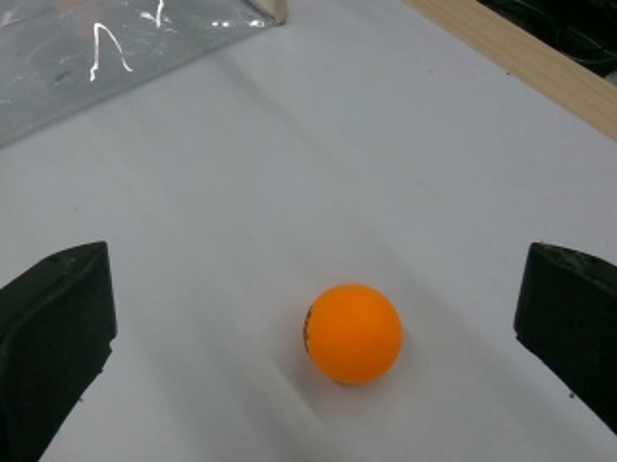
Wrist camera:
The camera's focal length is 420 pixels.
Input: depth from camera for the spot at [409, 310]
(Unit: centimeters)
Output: 20.5 centimeters
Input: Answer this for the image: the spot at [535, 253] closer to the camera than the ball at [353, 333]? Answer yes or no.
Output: Yes
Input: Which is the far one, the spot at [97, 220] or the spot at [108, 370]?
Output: The spot at [97, 220]
